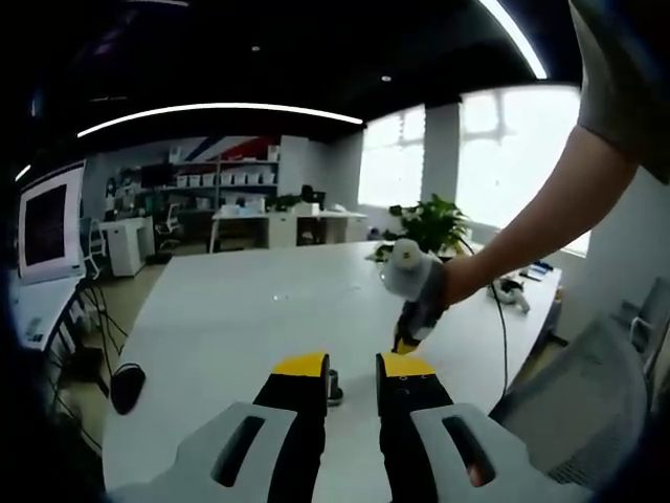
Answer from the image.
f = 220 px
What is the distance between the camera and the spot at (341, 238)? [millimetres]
3540 mm.
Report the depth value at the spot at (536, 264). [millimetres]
1281 mm.
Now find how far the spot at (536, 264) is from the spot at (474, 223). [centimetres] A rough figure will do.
123 cm.
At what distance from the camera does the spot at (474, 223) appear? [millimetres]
2421 mm.
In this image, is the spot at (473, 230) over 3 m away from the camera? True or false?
False.
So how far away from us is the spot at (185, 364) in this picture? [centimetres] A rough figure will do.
31 cm.
